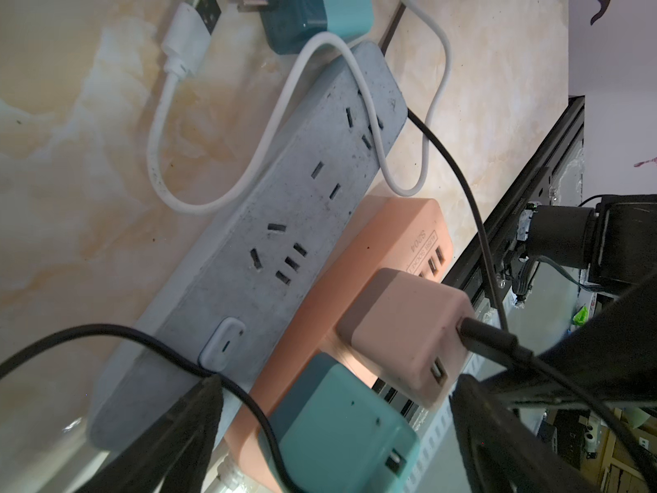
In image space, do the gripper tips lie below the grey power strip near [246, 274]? Yes.
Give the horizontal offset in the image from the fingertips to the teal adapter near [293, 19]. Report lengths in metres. Something like 0.015 m to the left.
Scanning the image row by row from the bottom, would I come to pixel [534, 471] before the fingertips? Yes.
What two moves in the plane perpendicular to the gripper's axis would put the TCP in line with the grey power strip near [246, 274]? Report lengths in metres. It's 0.030 m to the left and 0.033 m up in the gripper's frame.
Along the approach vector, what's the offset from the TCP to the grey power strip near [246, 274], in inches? Estimated 0.8 in.
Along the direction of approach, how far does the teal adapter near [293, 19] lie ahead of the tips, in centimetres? Approx. 7.0 cm.
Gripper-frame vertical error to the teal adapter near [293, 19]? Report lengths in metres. In the gripper's frame, the vertical correction needed to align with the teal adapter near [293, 19] is 0.111 m up.
